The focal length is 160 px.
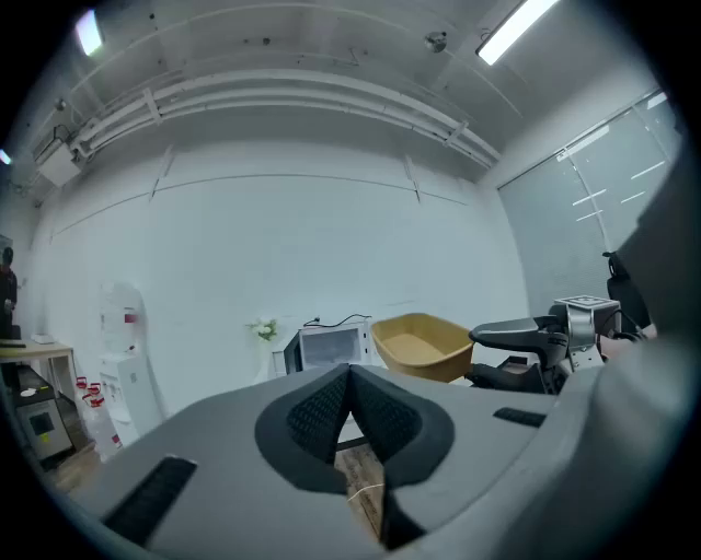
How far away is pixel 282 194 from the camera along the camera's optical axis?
4.003ft

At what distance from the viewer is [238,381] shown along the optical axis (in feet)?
2.942

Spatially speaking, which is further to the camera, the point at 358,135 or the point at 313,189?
the point at 358,135

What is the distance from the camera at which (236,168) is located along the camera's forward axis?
114.3cm

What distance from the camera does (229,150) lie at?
3.776 feet

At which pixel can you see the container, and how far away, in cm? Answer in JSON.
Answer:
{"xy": [422, 346], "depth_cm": 24.7}

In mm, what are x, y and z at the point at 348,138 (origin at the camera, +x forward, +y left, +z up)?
(1571, 24, 1652)

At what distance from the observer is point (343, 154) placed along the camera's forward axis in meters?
1.486

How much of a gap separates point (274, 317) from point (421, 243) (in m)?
1.423

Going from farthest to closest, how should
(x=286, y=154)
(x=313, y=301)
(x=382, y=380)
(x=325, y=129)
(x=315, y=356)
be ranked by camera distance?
(x=325, y=129) > (x=286, y=154) > (x=313, y=301) > (x=315, y=356) > (x=382, y=380)

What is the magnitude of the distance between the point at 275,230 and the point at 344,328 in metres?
0.882

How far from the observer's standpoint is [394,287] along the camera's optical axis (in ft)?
4.373

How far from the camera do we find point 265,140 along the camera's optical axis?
1277 mm

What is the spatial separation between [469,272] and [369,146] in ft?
6.190

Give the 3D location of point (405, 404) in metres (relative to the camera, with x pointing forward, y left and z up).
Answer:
(0.058, -0.023, -0.052)

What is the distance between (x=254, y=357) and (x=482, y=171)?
3.881 metres

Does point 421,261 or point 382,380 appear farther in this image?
point 421,261

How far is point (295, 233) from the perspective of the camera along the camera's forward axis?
119.1 cm
